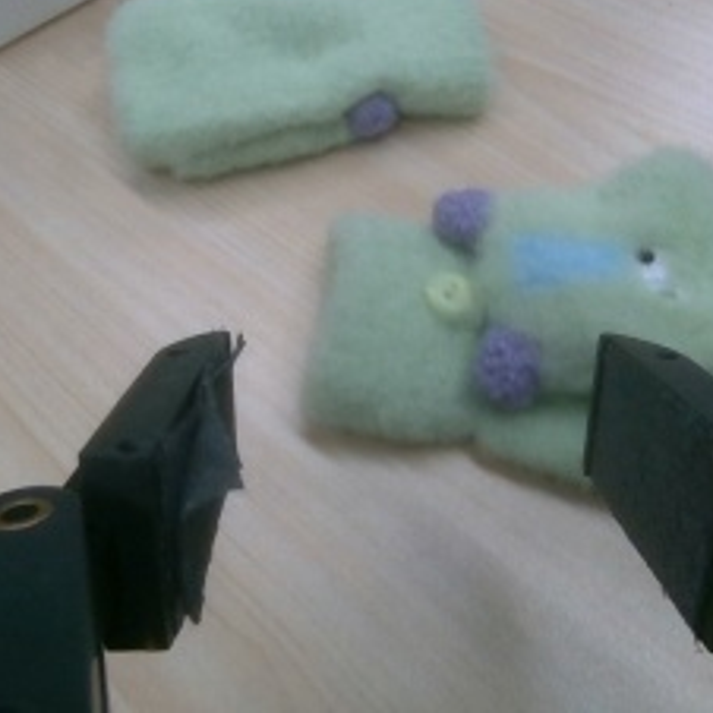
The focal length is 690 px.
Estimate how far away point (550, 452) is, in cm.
14.5
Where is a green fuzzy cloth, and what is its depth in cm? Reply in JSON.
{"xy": [260, 61], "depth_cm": 20.0}
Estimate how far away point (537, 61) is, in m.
0.224
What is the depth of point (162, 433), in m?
0.071
